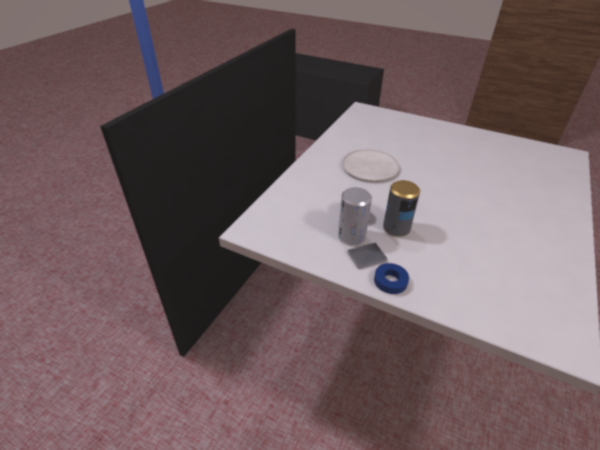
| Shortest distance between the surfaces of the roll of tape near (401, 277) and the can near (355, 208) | 86 millimeters |
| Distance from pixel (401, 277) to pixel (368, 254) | 102 millimeters |
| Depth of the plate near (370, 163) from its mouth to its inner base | 9 millimeters |
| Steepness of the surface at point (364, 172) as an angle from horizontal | 1° |
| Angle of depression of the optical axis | 41° |
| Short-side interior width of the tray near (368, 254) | 50 millimeters |
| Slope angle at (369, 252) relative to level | 1° |
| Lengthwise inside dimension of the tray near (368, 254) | 66 millimeters |
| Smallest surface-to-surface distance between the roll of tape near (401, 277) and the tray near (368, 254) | 19 millimeters |
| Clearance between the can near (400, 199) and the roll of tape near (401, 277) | 105 millimeters |
